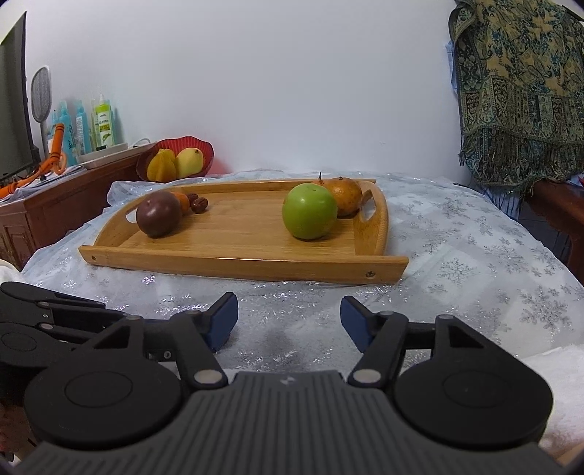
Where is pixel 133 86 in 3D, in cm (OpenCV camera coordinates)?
(-55.4, -52.0, 74.1)

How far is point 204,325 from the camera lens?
0.307 feet

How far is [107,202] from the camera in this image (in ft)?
1.739

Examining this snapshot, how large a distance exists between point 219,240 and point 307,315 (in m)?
0.152

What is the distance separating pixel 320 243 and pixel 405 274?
9.4cm

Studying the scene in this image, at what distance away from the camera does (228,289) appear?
0.234 metres

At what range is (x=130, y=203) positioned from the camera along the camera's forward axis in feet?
1.232

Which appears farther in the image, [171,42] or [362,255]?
[171,42]

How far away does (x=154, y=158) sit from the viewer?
575 millimetres

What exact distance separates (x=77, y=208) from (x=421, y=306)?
26.19 inches

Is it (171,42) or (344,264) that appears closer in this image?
(344,264)

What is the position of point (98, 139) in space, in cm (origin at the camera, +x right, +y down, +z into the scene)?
(-61.8, -30.2, 68.0)

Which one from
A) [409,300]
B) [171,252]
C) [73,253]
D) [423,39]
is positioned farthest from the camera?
[423,39]

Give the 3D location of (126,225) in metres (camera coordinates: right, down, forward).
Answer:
(-0.238, -0.011, 0.344)

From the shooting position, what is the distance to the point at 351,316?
0.116 metres

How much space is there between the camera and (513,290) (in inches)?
7.62

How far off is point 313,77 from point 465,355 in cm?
75.6

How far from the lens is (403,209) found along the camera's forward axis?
0.372 meters

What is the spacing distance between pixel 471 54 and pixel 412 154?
0.359m

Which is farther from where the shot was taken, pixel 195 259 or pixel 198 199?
pixel 198 199

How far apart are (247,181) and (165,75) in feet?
1.934

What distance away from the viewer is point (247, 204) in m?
0.406

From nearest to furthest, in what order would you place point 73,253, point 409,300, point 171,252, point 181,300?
point 409,300 → point 181,300 → point 171,252 → point 73,253
